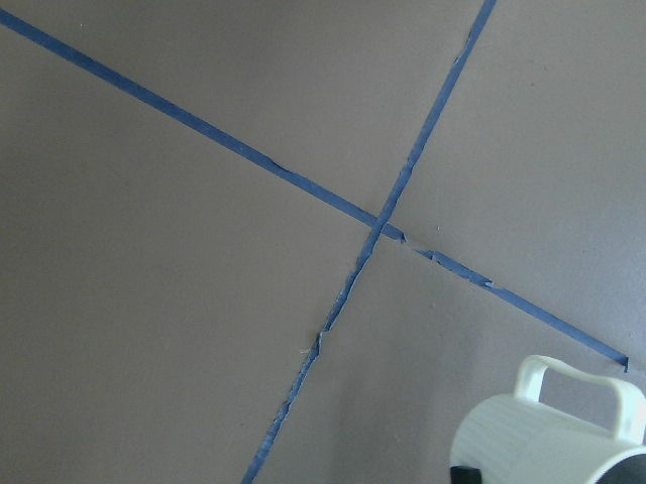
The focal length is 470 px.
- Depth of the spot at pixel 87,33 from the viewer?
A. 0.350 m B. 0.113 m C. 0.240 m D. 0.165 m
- A
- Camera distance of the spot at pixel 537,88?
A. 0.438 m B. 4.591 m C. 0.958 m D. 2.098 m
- A
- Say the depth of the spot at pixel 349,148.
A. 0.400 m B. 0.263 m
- A
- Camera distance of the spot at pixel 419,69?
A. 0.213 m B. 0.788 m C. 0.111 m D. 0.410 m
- D
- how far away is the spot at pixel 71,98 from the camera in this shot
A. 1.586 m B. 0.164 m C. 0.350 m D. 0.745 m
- C
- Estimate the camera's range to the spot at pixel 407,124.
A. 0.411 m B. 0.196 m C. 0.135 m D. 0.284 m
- A
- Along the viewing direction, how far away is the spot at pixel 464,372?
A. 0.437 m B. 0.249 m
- A
